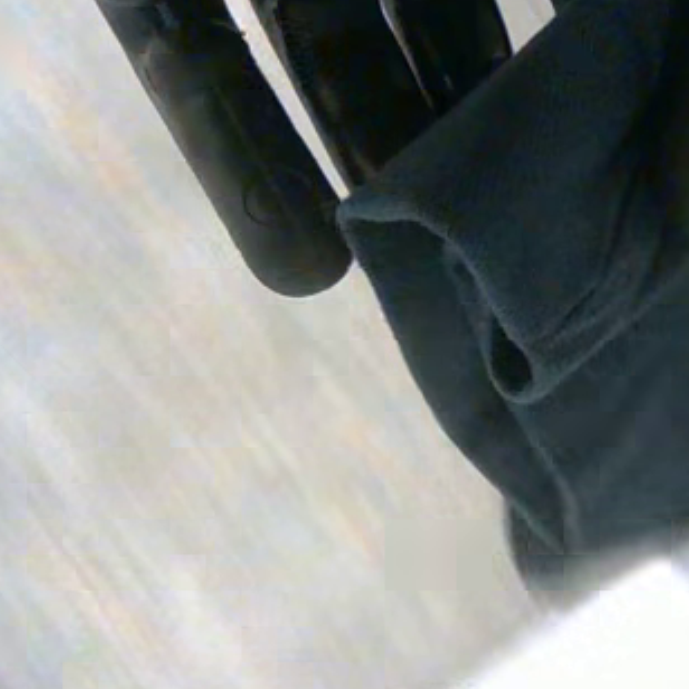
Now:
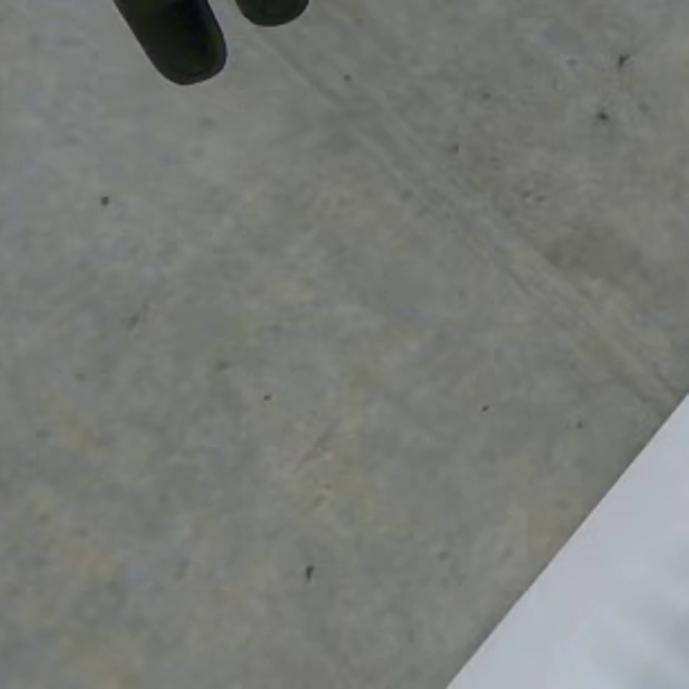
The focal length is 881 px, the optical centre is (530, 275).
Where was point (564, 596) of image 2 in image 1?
out of view
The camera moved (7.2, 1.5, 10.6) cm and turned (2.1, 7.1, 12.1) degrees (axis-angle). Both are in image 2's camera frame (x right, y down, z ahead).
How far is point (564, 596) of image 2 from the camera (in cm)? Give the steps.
Match in image 1: out of view, so can't triangulate
Depth by eye ≈ 45.5 cm
